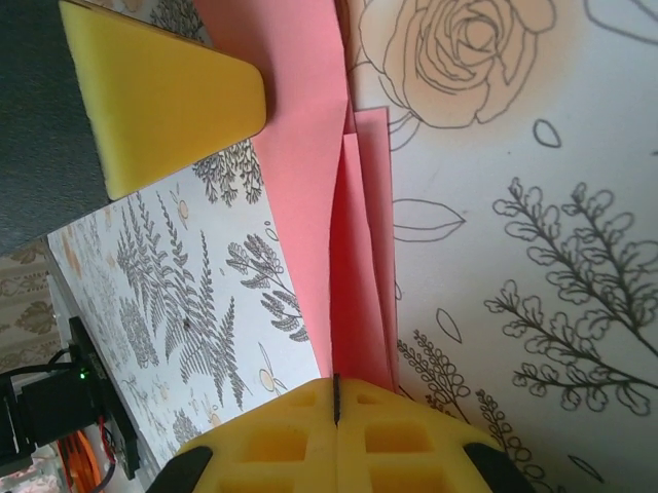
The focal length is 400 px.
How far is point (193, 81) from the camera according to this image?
0.083 m

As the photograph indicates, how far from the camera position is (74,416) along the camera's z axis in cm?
39.1

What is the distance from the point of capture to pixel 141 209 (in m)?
0.199

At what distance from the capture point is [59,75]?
71 mm

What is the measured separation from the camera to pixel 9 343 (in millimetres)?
641

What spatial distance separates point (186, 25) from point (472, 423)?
135 millimetres

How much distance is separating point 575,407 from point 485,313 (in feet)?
0.061

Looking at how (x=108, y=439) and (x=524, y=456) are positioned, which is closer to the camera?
(x=524, y=456)

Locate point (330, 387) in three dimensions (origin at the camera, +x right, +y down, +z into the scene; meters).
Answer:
(0.000, 0.030, 0.084)

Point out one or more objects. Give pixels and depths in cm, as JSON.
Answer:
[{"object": "pink paper", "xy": [298, 134], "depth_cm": 9.3}]

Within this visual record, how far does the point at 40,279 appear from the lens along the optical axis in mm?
632

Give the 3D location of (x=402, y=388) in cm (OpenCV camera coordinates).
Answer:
(1.5, 3.1, 8.8)

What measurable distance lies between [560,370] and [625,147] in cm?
3.4

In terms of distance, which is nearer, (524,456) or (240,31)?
(524,456)

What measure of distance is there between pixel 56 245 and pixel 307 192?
514 millimetres

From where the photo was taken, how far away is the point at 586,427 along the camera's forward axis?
0.060 metres

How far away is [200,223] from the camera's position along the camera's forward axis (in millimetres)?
149

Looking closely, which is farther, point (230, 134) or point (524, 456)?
point (230, 134)
